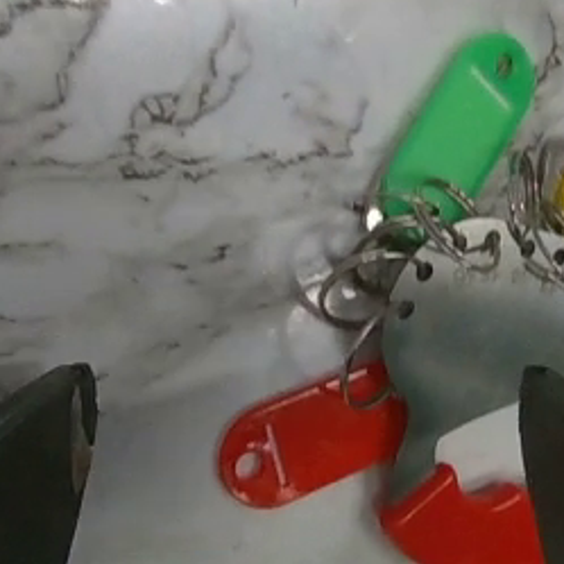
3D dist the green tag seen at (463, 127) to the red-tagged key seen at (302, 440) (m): 0.073
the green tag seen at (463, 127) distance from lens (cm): 18.7
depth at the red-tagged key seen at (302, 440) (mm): 184
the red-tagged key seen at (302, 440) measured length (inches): 1.7
